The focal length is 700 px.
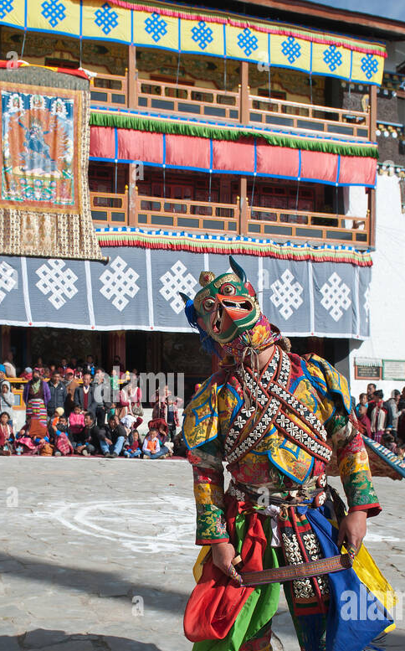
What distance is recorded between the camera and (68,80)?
16.9 m

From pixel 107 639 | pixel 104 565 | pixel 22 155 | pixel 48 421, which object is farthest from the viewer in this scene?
pixel 22 155

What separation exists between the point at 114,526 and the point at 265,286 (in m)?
12.7

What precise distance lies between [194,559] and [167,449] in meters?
8.76

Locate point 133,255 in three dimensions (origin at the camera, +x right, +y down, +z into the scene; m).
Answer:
(-1.66, -1.64, 17.03)

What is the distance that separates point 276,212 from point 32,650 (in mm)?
16986

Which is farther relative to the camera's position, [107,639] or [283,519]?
[107,639]

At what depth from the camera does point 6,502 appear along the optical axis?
23.6 feet

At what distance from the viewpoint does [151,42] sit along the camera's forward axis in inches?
704

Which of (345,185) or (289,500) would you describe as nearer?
(289,500)

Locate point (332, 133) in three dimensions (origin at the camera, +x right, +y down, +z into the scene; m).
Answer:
(3.38, -4.96, 19.82)

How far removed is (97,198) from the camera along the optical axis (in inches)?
705

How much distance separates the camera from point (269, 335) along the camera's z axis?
2493 mm

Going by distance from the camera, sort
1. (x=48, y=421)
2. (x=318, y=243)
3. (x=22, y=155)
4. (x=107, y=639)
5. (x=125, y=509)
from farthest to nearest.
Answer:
(x=318, y=243) > (x=22, y=155) > (x=48, y=421) > (x=125, y=509) > (x=107, y=639)

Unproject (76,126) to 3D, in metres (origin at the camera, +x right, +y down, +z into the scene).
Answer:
(-2.95, -4.57, 16.88)

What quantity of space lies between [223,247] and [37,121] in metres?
5.32

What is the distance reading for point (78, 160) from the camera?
1682 centimetres

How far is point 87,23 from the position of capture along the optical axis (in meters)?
17.3

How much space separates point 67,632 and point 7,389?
10.7 m

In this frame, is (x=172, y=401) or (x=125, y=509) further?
(x=172, y=401)

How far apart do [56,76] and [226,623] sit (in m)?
16.4

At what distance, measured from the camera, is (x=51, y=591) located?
160 inches

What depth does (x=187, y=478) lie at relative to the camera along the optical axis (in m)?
9.85
